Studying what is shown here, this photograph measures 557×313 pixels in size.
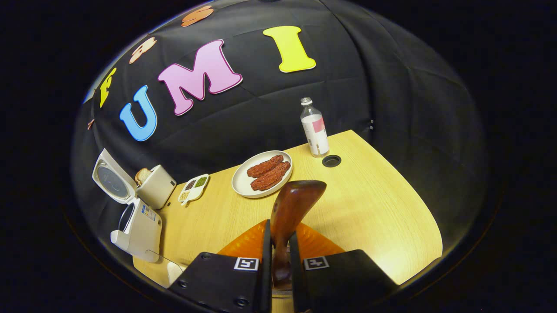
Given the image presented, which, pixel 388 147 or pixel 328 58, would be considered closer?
pixel 328 58

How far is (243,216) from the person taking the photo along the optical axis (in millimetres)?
318

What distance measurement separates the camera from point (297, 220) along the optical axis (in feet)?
0.301

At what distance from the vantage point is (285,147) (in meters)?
0.668

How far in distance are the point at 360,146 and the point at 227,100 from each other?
53.2cm

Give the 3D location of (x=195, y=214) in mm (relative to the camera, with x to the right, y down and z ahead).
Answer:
(-284, 220, 375)

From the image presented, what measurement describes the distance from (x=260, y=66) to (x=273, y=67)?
55mm

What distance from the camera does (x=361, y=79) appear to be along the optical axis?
51.2 cm

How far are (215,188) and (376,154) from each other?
547 millimetres

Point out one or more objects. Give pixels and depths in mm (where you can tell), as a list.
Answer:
- dark wooden spoon (295, 198): 82 mm
- cooker (139, 224)
- wooden table (382, 195): 221 mm
- bottle (315, 128): 358 mm

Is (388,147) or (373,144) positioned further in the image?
(373,144)

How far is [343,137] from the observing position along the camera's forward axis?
45.3cm

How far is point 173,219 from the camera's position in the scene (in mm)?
380

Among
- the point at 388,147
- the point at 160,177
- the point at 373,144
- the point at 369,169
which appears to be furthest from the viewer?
the point at 373,144

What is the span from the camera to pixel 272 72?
18.67 inches

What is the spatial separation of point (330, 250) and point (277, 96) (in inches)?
22.94

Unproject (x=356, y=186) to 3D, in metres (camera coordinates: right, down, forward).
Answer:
(0.175, 0.076, 0.274)

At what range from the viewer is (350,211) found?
9.09 inches
